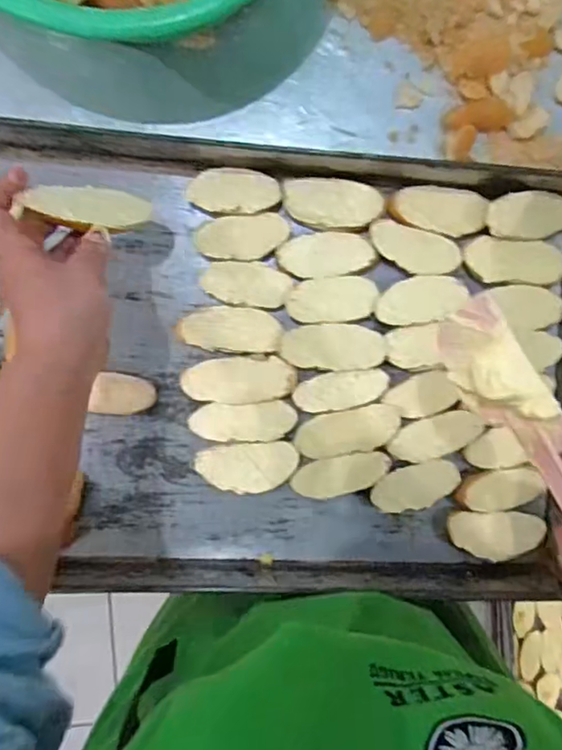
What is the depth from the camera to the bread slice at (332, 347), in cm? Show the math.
Edges: (279, 347), (386, 347)
Real span across the view: about 9.4 cm
Apparent span = 386 - 279 = 107 px
Focal length: about 590 px
Depth = focal length * real span / apparent span = 590 * 9.4 / 107 = 51.8 cm
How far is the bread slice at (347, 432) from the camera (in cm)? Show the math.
Edges: (293, 443), (401, 421)
Real span across the view: about 9.8 cm
Apparent span = sqrt((401 - 293)^2 + (443 - 421)^2) = 110 px
Depth = focal length * real span / apparent span = 590 * 9.8 / 110 = 52.6 cm
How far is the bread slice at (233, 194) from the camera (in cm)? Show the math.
Edges: (186, 190), (281, 190)
Real span across the view: about 8.2 cm
Apparent span = 281 - 186 = 95 px
Depth = focal length * real span / apparent span = 590 * 8.2 / 95 = 50.9 cm
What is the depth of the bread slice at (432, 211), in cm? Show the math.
Edges: (387, 202), (486, 218)
Real span across the view: about 8.9 cm
Apparent span = sqrt((486 - 387)^2 + (218 - 202)^2) = 100 px
Depth = focal length * real span / apparent span = 590 * 8.9 / 100 = 52.5 cm
